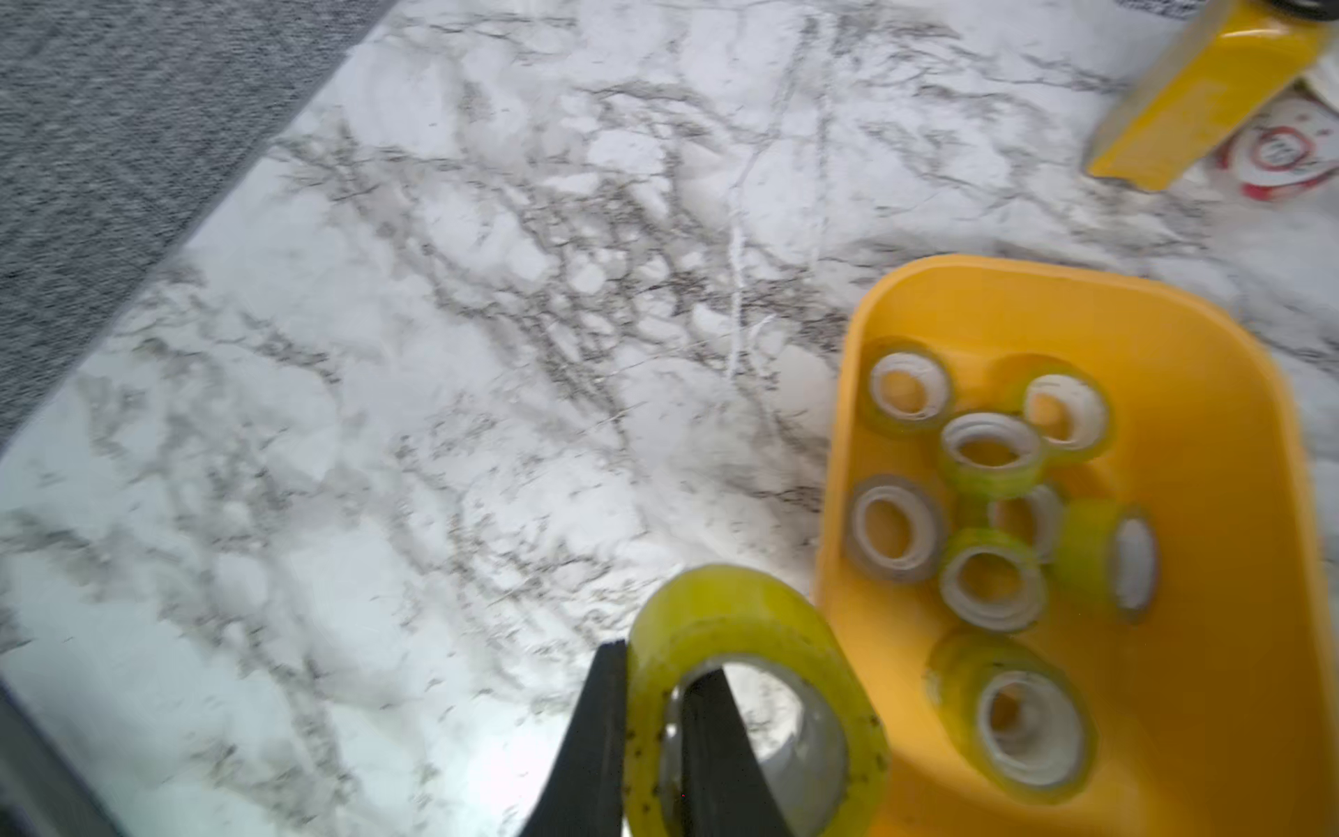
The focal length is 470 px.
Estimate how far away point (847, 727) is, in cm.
7.9
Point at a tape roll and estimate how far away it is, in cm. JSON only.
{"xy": [1011, 710], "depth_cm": 20.0}
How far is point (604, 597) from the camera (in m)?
0.250
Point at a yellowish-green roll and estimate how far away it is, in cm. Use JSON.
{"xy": [992, 448], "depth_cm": 22.8}
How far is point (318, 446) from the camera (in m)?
0.294
